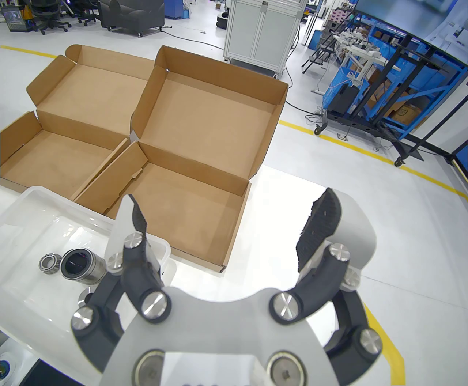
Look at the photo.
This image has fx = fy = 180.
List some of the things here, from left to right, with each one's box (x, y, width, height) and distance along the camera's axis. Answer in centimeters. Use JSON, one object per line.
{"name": "open cardboard box", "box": [0, 45, 154, 155], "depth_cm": 47.3}
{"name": "brown cardboard box", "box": [27, 45, 127, 103], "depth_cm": 48.4}
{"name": "metal cylinder", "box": [38, 253, 24, 21], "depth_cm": 31.4}
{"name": "metal cylinder", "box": [60, 248, 47, 37], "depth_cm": 28.5}
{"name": "black office chair", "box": [73, 0, 28, 26], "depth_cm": 240.1}
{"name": "brown cardboard box", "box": [76, 46, 211, 225], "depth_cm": 43.9}
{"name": "black armchair", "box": [99, 0, 66, 37], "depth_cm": 216.4}
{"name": "white metal cabinet", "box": [223, 0, 84, 77], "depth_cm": 191.9}
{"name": "brown cardboard box", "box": [390, 105, 32, 20], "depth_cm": 260.5}

